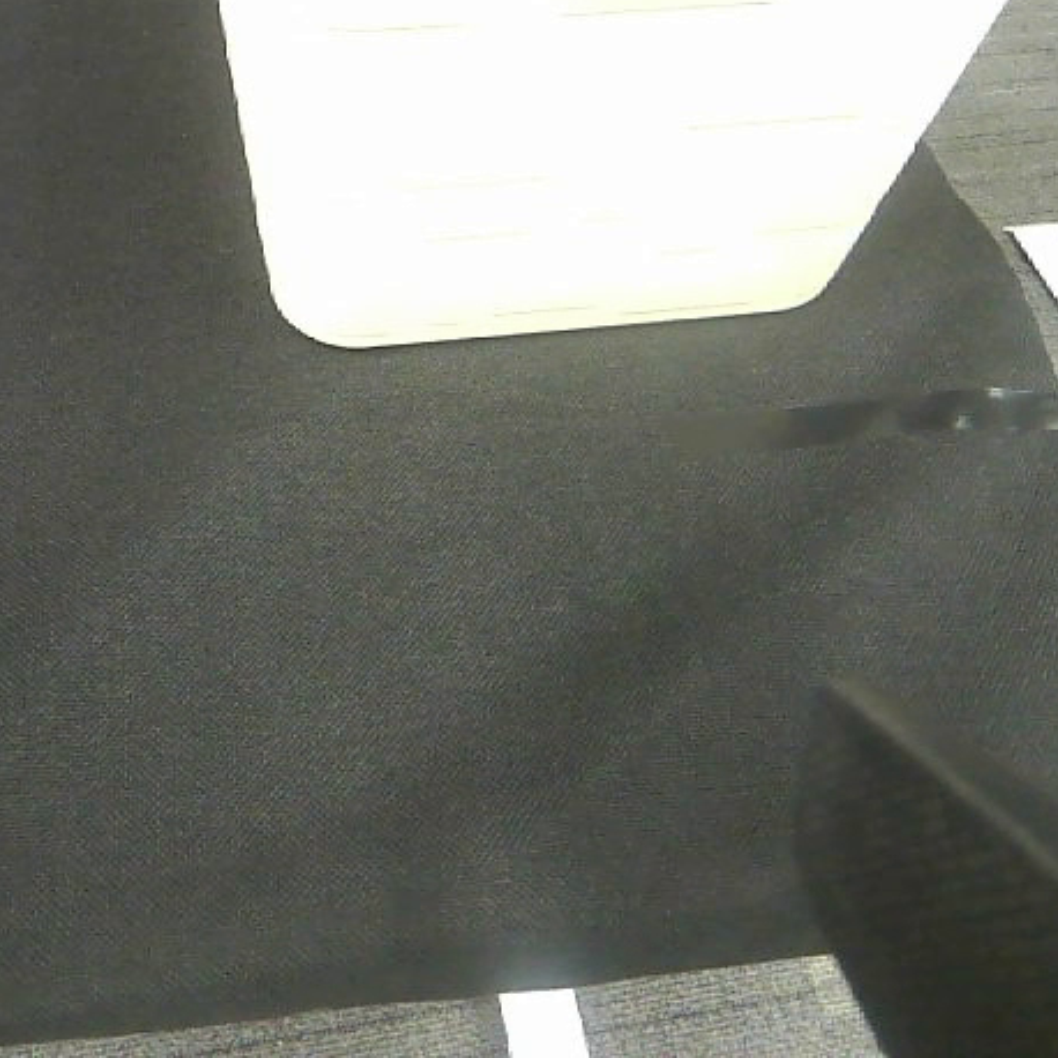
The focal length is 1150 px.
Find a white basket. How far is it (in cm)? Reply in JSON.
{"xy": [504, 139], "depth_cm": 33.5}
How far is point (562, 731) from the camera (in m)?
0.346
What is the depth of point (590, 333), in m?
0.436
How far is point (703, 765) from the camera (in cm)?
34.2
